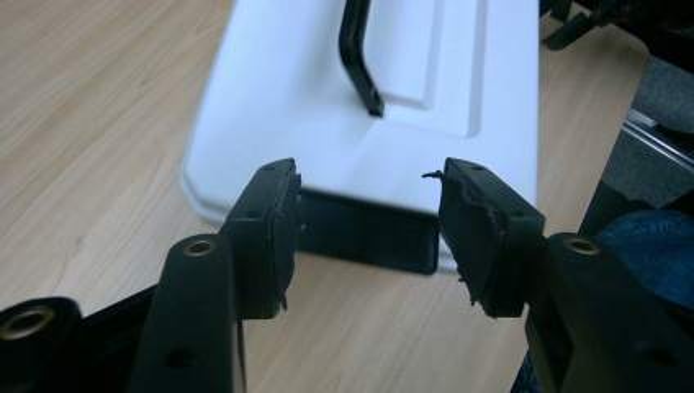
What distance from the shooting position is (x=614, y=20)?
1.045ft

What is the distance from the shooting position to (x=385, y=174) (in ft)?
0.597

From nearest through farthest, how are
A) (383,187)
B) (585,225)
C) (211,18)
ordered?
(383,187)
(211,18)
(585,225)

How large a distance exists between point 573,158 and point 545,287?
0.347 meters

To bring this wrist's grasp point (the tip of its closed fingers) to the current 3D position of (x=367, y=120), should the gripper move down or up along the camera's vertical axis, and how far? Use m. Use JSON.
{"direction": "up", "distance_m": 0.036}

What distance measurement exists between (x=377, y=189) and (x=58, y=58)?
1.129 ft

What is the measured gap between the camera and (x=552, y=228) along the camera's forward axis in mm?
333

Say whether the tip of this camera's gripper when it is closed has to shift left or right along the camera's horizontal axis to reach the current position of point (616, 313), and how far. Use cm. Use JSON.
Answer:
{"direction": "right", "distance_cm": 3.8}

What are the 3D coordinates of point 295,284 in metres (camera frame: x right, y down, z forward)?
(-0.043, 0.072, 0.294)

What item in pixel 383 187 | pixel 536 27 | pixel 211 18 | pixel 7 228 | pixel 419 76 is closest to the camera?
pixel 383 187

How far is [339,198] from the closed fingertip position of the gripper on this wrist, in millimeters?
70

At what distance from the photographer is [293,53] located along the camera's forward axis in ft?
0.629

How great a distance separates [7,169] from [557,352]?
15.75 inches

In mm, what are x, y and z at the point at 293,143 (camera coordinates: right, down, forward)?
(-27, -27, 179)

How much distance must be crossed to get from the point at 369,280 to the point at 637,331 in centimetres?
25.4

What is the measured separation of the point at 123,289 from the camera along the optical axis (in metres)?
0.279

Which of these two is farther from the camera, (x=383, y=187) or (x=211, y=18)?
(x=211, y=18)

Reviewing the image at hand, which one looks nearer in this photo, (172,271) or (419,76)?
(172,271)

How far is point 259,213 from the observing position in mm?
80

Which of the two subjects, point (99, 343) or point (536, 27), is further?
point (536, 27)

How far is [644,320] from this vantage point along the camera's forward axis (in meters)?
0.055

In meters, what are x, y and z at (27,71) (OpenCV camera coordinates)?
(-0.291, -0.114, 0.321)

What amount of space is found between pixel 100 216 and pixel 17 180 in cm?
7.6

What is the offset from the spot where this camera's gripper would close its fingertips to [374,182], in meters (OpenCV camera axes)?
(0.009, -0.003, 0.073)

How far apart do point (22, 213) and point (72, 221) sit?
40mm

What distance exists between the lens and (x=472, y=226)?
90 mm

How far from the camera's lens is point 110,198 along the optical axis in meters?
0.297
